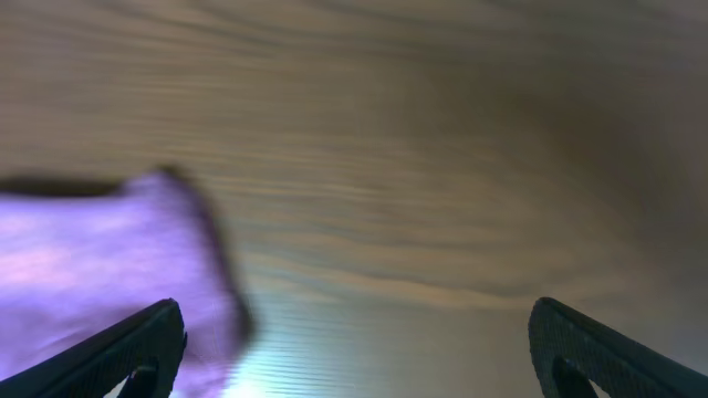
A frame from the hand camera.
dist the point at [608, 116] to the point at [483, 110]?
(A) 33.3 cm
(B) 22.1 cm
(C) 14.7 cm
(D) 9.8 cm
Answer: D
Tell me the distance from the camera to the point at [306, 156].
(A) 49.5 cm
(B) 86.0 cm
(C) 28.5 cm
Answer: C
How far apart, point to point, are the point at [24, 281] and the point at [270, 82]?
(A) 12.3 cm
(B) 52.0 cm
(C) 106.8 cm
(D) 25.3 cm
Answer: D
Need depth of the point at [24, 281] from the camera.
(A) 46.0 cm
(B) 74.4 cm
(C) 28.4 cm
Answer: C
